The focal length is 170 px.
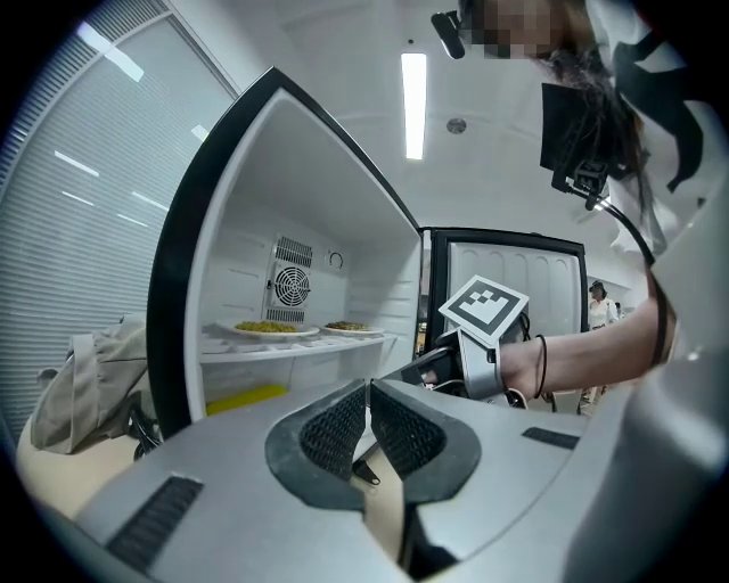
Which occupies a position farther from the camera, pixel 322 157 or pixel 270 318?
pixel 270 318

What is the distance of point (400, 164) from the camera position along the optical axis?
247.7 centimetres

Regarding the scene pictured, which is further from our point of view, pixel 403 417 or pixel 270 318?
pixel 270 318

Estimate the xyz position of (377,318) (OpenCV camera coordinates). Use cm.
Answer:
(2.9, 6.2, 41.4)

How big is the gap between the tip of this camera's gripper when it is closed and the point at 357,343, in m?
0.153

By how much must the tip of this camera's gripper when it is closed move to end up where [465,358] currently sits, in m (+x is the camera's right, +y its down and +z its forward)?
(0.070, -0.002, 0.010)

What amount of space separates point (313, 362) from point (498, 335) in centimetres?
38.5

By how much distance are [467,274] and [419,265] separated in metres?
0.107

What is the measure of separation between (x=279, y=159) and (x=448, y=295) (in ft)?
1.215

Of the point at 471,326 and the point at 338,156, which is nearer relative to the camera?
the point at 471,326

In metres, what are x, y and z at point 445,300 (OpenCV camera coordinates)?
(0.167, 0.015, 0.340)

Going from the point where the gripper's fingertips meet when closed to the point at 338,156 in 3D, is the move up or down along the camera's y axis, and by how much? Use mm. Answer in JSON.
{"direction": "up", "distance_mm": 216}

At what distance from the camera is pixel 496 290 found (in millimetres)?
143

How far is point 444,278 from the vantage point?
34.6cm

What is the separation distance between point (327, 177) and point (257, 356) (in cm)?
23.4

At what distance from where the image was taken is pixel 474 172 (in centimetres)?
224.7

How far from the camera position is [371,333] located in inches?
12.09

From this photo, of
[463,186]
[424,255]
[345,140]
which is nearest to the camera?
[345,140]

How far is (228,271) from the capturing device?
23.9 centimetres

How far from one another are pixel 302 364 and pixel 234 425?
347 mm

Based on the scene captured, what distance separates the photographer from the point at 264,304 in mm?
296

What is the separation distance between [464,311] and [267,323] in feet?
0.837

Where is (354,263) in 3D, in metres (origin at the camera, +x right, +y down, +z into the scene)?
(-0.030, -0.080, 0.470)

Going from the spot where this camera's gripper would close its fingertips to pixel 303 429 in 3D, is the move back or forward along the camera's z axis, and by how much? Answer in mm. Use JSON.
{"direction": "back", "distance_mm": 54}

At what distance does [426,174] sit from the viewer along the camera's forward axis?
2.563m

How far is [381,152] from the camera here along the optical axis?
227.6 centimetres

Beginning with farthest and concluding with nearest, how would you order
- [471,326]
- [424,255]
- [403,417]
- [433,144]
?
[433,144] > [424,255] > [471,326] > [403,417]
